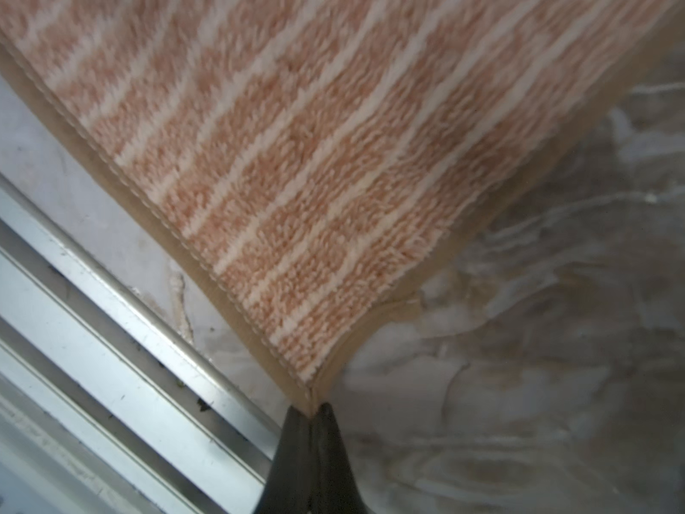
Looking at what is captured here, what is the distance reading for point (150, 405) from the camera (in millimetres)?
97

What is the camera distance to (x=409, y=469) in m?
0.104

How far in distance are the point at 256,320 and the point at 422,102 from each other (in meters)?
0.077

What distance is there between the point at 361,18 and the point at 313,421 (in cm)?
10.5

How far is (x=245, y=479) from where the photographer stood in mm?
104

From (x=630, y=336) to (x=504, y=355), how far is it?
0.037 m

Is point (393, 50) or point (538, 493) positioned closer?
point (393, 50)

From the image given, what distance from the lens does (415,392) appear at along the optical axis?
0.099 metres

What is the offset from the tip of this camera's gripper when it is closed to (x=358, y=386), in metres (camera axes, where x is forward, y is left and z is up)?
(0.003, -0.015, 0.010)

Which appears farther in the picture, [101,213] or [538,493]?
[538,493]

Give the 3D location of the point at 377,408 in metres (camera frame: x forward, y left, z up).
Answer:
(0.099, -0.011, -0.048)

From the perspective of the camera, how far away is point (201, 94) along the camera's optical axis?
78 mm

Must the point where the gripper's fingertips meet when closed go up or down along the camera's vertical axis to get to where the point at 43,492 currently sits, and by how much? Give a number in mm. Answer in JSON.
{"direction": "down", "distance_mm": 37}

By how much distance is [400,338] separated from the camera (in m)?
0.095

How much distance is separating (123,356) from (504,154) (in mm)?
137

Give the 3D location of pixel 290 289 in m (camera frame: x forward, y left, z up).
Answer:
(0.089, 0.017, -0.009)

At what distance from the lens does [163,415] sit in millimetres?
98

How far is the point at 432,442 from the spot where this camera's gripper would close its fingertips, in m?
0.042

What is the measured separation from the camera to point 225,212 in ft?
0.276

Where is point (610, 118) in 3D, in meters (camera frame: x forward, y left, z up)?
(0.085, -0.071, 0.035)

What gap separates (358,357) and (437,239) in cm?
4.3

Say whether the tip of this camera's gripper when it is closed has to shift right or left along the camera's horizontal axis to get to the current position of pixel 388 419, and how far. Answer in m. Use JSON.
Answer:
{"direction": "right", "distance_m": 0.025}

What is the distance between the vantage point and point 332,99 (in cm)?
8.0

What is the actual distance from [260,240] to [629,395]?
0.408ft

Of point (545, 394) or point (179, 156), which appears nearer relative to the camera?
point (179, 156)
